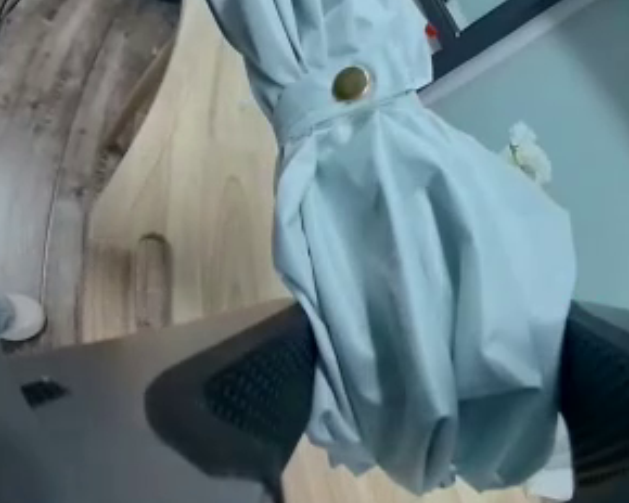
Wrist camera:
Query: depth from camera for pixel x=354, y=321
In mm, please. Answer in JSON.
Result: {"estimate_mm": 90}
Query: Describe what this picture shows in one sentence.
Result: A gripper with dark, textured fingers holds a folded pale blue umbrella, fastened by a band with a brass-colored snap, above a light wooden surface.
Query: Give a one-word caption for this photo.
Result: Umbrella
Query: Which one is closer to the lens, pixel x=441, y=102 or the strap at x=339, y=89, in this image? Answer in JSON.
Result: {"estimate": "strap at x=339, y=89"}
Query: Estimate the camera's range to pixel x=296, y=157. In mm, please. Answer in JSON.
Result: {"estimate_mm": 102}
